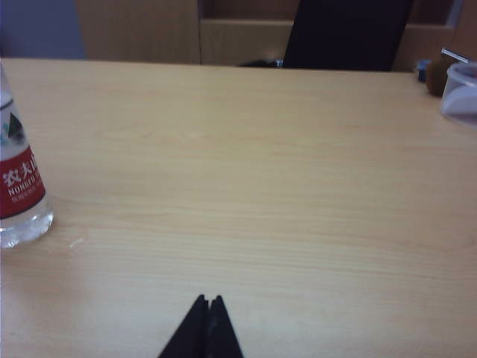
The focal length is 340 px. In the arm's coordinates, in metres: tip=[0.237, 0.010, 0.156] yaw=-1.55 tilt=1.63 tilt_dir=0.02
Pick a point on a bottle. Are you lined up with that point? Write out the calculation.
Bottle: at (19, 183)
Going straight down, the gripper lands: below the picture
Error right in the picture ~ -0.177 m
Error up in the picture ~ 0.177 m
Picture right, in the arm's axes = (cos(yaw), sin(yaw)) = (cos(-1.55), sin(-1.55)) = (0.021, -1.000)
Picture up, in the arm's axes = (-sin(yaw), cos(yaw)) = (1.000, 0.021)
Move = error right * picture right + error up * picture up = -0.177 * (0.021, -1.000) + 0.177 * (1.000, 0.021) = (0.173, 0.181) m
Goal = tip + move = (0.237, 0.010) + (0.173, 0.181) = (0.410, 0.191) m
Distance to move = sqrt(0.173**2 + 0.181**2) = 0.250 m
Lined up (within 0.02 m)? 0.250 >= 0.02, so no
